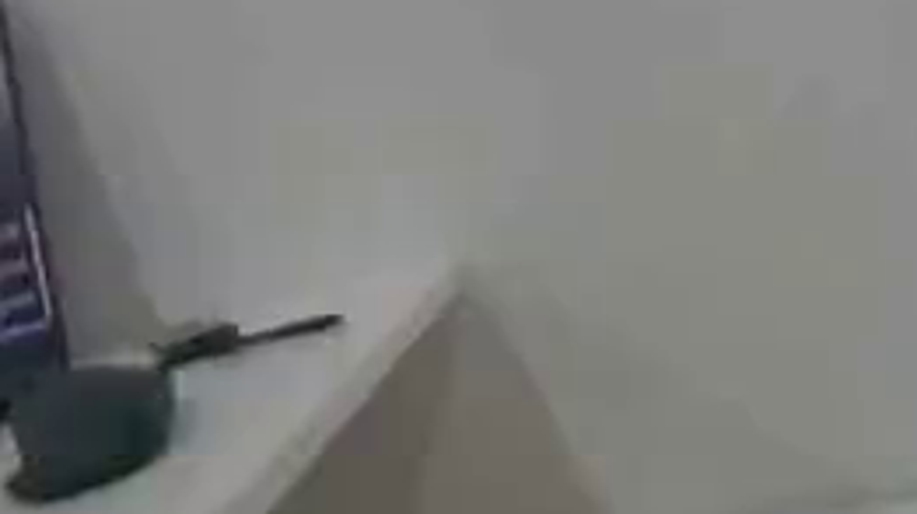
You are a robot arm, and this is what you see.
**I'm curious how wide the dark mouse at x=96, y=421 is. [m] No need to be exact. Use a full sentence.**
The true width of the dark mouse at x=96, y=421 is 0.06 metres.

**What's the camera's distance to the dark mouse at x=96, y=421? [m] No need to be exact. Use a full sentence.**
Along the camera's viewing axis, the dark mouse at x=96, y=421 is 0.46 metres out.

